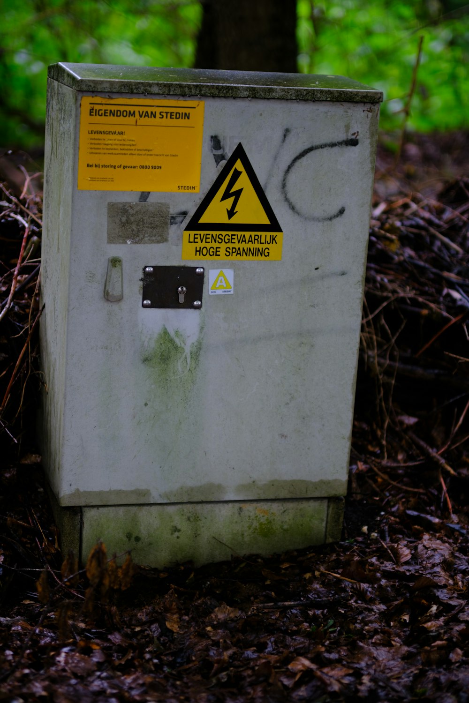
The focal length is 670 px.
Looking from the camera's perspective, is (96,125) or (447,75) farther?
(447,75)

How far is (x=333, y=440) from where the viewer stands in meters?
3.03

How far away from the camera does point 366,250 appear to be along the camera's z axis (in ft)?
9.27

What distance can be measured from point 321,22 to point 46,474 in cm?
579

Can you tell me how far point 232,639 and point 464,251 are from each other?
297cm

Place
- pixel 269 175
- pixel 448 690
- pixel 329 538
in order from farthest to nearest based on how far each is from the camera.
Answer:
pixel 329 538
pixel 269 175
pixel 448 690

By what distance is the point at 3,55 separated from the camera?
763 cm

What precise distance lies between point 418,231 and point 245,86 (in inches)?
88.6

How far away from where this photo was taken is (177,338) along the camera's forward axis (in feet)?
9.07

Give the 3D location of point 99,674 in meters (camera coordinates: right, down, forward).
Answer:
(-0.46, 1.11, 2.29)

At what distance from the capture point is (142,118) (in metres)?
2.52

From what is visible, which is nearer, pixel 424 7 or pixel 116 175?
pixel 116 175

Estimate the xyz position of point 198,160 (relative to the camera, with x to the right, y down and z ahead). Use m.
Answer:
(-0.14, -0.74, 2.60)

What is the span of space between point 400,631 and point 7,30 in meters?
8.03

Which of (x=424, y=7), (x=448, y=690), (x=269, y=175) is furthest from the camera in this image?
(x=424, y=7)

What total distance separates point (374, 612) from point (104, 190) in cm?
202

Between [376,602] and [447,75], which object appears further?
[447,75]

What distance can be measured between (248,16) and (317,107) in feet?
9.85

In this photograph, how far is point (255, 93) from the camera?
2.57 meters

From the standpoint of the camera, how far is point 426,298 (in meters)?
4.02

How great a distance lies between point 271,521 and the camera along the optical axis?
3094 mm

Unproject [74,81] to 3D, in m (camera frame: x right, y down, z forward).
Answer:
(-0.59, -0.99, 2.45)

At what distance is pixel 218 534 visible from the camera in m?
3.04
